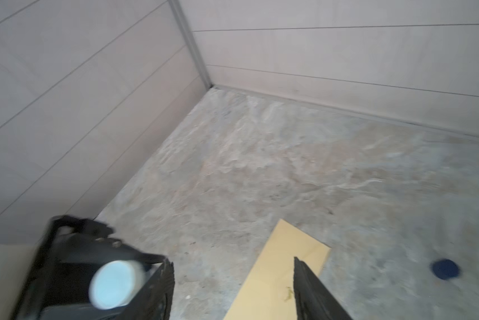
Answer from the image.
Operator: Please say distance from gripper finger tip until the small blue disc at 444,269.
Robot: 0.401 meters.
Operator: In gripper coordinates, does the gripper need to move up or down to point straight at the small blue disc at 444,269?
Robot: Down.
